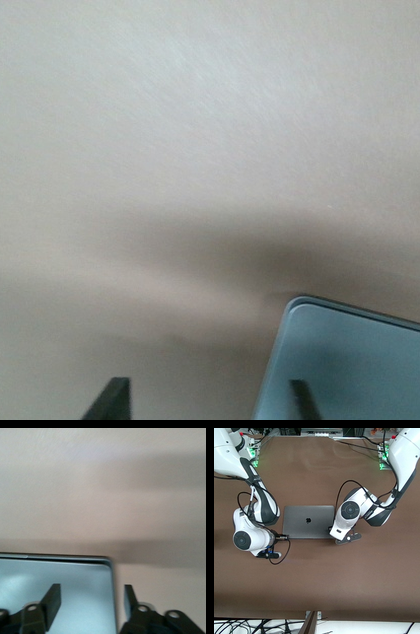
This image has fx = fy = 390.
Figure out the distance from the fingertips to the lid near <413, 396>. roughly 5.1 in
